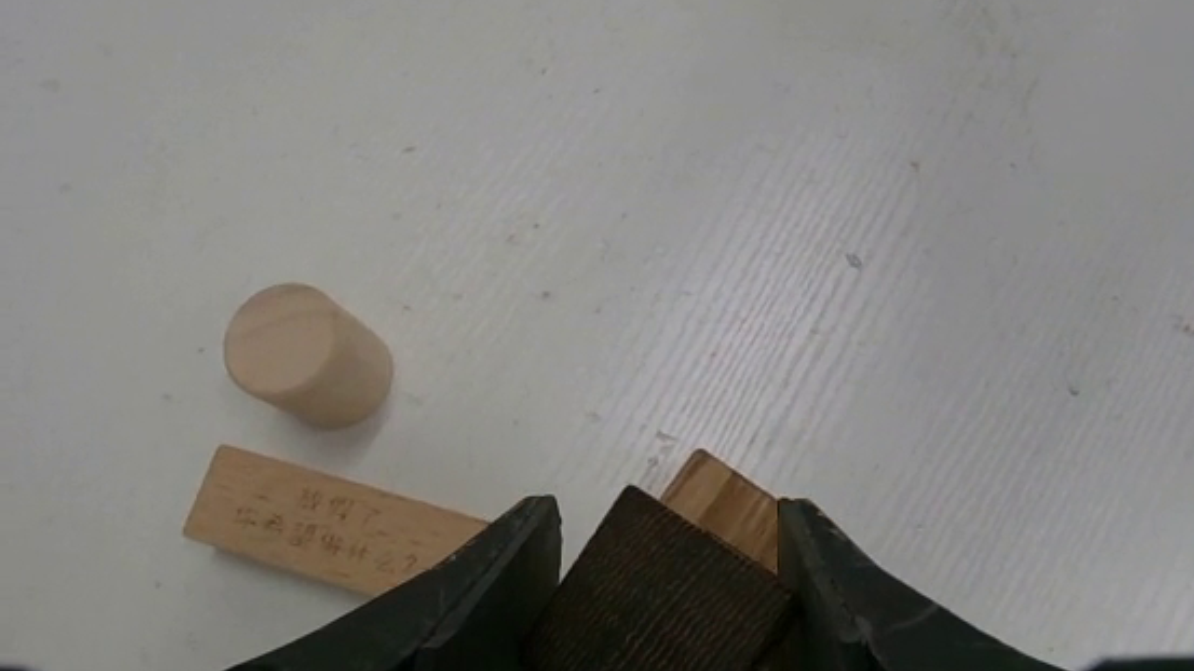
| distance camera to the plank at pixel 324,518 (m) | 0.202 |
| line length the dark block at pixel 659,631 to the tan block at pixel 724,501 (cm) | 6.5 |
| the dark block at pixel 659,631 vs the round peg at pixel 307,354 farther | round peg |
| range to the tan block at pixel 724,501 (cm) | 17.7 |
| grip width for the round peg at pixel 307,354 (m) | 0.028 |
